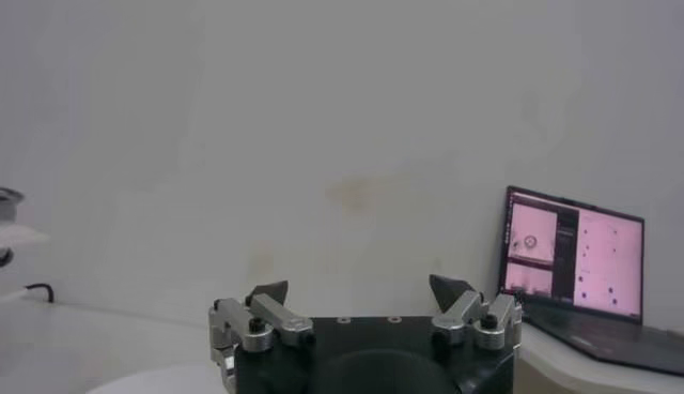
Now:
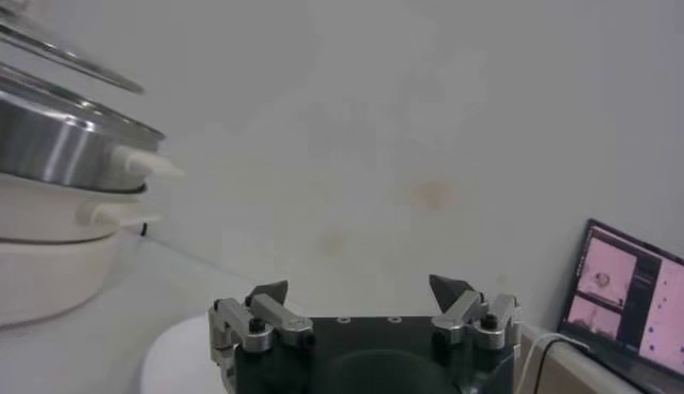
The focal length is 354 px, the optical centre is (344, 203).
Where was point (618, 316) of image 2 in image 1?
[549, 273]
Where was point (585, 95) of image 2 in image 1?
[479, 69]
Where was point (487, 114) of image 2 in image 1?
[390, 104]
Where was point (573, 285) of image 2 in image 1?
[504, 253]
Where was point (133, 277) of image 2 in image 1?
[28, 355]
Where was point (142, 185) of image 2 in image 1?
[5, 257]
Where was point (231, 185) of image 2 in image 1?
[140, 227]
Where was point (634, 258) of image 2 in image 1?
[554, 215]
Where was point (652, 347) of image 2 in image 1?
[584, 294]
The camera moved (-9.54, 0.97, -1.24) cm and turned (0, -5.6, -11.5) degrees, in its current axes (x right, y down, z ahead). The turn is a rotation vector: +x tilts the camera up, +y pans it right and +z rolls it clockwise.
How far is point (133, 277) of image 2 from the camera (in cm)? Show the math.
In image 1: (28, 355)
Lens distortion: small
With the camera's turn undone = (28, 355) rotated by (0, 5.6, 11.5) degrees = (64, 285)
Shift in x = 64 − 133 = -69 px
Pixels from centre = 64 − 344 = -280 px
Depth = (focal length × move right − pixels from centre × move ahead) ÷ shift = (354 × (-9.54) − (-280) × (-1.24)) ÷ (-69) = (-3377.16 − 347.2) ÷ (-69) = -3724.36 ÷ (-69) = 54.0 cm
